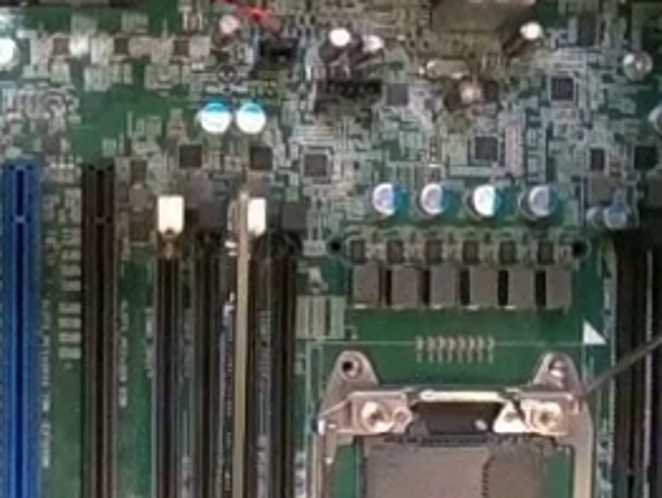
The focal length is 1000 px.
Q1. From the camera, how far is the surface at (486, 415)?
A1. 28 centimetres

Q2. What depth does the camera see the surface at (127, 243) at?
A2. 26 centimetres

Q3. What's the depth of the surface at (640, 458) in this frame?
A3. 28 centimetres

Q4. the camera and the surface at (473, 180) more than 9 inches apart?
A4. yes

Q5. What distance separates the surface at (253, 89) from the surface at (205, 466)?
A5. 10 centimetres

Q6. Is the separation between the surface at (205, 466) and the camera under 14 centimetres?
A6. no

